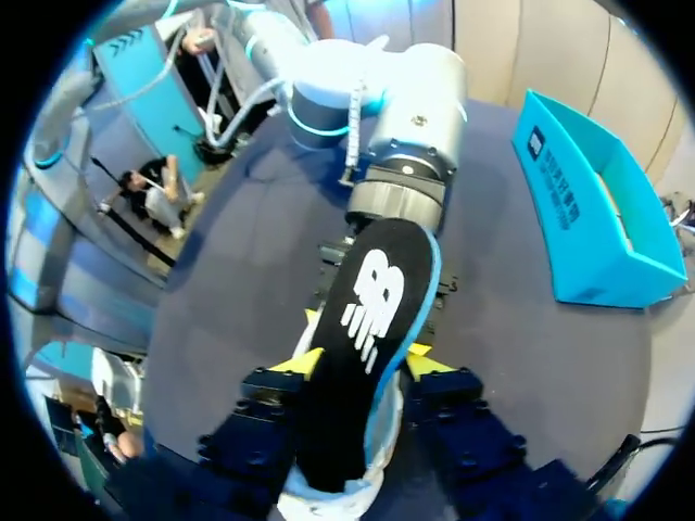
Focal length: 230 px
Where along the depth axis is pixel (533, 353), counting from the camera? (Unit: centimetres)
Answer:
20.5 cm
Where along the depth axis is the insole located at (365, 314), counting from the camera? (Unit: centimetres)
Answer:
11.3 cm
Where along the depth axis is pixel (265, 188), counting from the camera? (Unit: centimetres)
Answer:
37.9 cm
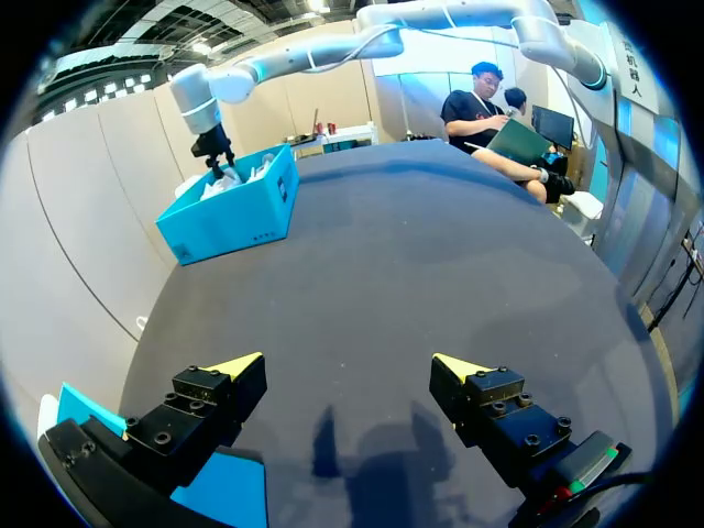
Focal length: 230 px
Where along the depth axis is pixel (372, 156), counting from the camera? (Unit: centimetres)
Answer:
81.6 cm
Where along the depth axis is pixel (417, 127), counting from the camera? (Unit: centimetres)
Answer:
181.9 cm
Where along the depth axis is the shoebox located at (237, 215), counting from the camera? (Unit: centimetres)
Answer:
41.8 cm
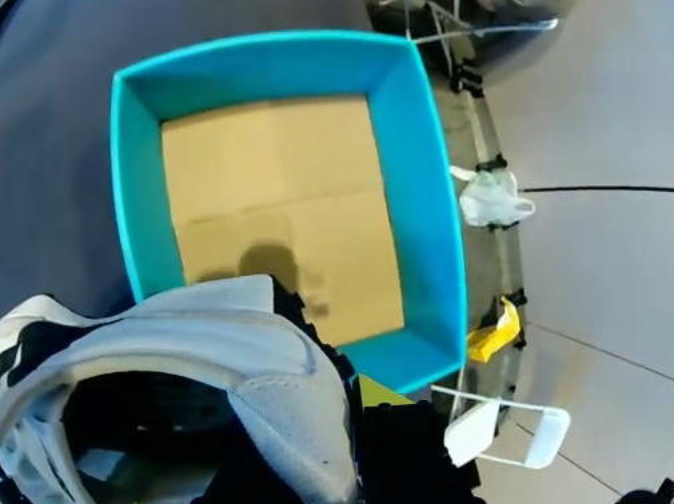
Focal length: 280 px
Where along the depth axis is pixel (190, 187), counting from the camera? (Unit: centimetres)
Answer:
31.0 cm
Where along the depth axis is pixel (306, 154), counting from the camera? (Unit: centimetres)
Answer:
34.7 cm
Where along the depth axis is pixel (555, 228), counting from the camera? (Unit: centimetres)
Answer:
109.1 cm
